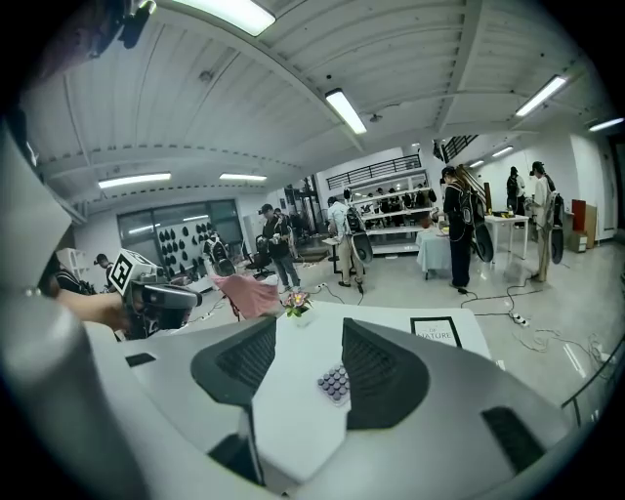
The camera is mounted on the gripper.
The estimated depth of the calculator at column 332, row 383 from the camera is 1.0ft.
The depth of the spot at pixel column 271, row 291 is 6.0ft.
The camera is separated from the spot at pixel column 369, row 159 by 25.6ft.
The estimated depth of the spot at pixel column 401, row 263 from the camera is 9.3ft.
The vector from the calculator at column 332, row 383 to the spot at pixel column 271, row 291 has a length of 5.4ft.
Looking at the spot at pixel column 385, row 229 and the spot at pixel column 345, row 314, the one further back is the spot at pixel column 385, row 229.
The range from the camera to the spot at pixel column 338, row 220 is 7.3ft.
The distance from the camera to the spot at pixel column 177, row 220 is 10.7ft.
